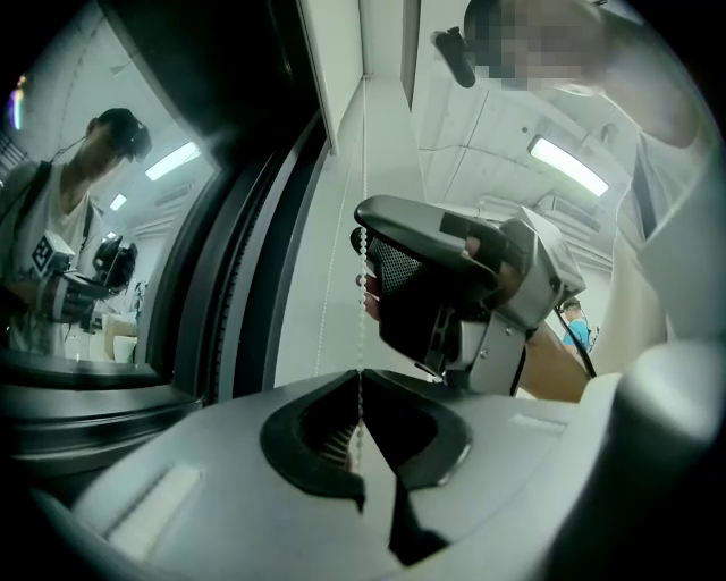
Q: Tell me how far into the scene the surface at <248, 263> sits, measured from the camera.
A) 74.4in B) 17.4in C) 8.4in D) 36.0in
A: C) 8.4in
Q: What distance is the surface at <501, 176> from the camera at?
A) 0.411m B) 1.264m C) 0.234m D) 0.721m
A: B) 1.264m
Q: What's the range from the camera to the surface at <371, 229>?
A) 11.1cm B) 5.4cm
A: A) 11.1cm
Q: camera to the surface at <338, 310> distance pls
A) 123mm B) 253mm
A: B) 253mm
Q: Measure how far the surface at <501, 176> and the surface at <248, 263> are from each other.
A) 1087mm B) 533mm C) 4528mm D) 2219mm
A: D) 2219mm
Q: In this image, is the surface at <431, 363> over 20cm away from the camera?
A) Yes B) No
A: B) No
